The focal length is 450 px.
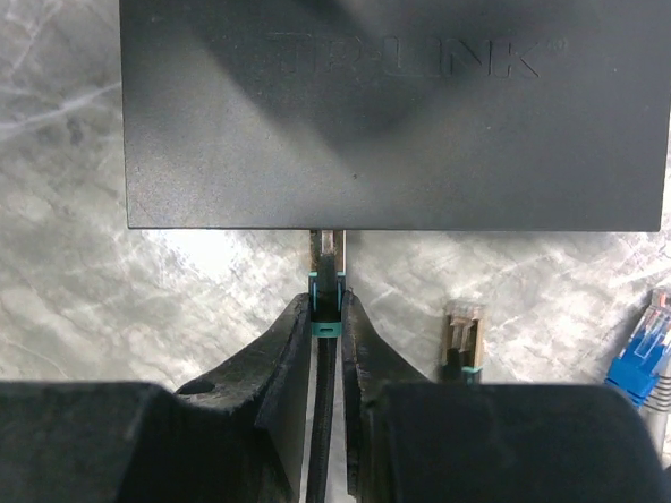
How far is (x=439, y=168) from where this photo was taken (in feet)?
0.42

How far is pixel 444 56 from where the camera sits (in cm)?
12.4

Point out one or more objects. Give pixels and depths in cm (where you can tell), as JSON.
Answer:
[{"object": "clear spare plug", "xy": [461, 334]}, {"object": "switch", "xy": [389, 104], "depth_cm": 12.5}, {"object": "worktop", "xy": [49, 275], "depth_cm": 15.4}, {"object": "blue plug", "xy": [650, 349], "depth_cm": 14.4}]

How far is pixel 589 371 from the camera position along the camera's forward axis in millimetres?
163

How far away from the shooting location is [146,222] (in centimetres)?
12.7

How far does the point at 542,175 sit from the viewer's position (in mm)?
128

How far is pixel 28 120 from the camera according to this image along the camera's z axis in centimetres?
14.8

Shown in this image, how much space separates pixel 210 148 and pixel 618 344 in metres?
0.16

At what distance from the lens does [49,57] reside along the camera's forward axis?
14.6 cm

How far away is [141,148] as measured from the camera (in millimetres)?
124

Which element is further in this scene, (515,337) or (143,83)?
(515,337)

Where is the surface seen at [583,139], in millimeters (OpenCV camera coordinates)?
(72, -32, 127)

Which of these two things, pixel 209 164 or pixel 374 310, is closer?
pixel 209 164

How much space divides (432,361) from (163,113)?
120mm

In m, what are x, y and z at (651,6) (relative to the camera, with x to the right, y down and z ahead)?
(0.090, -0.070, 0.124)

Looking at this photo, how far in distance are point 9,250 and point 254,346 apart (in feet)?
0.36

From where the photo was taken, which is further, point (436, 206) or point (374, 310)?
point (374, 310)

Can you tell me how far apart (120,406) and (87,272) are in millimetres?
139
